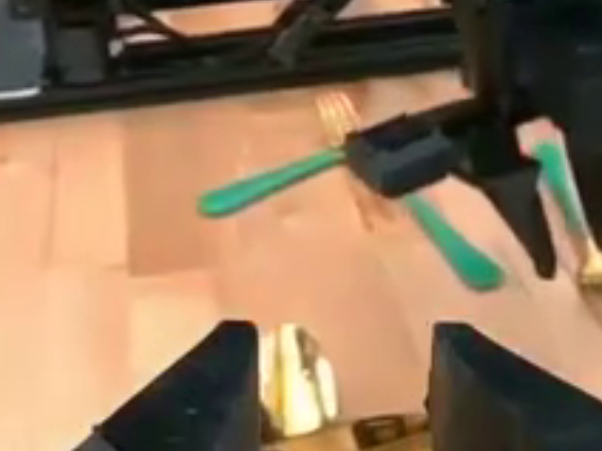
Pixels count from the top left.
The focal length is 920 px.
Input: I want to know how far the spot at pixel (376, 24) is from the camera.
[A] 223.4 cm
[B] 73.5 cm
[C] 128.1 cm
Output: [B] 73.5 cm
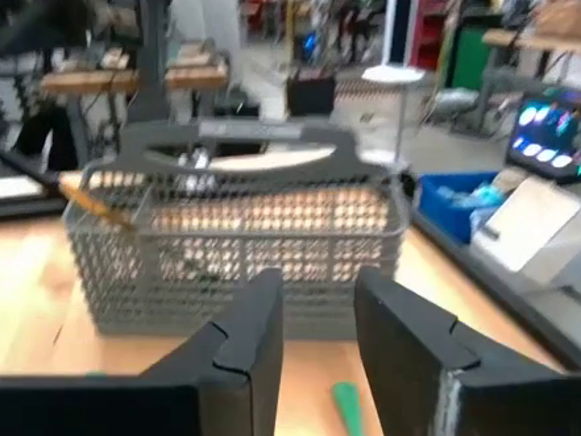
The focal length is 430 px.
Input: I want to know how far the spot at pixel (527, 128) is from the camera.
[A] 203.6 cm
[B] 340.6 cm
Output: [B] 340.6 cm
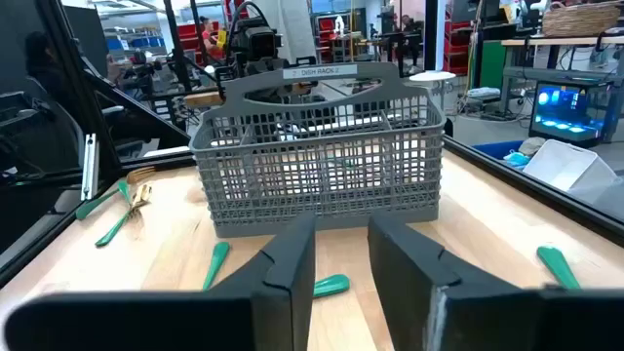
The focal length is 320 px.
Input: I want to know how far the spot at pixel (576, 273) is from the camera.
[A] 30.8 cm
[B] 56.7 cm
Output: [A] 30.8 cm
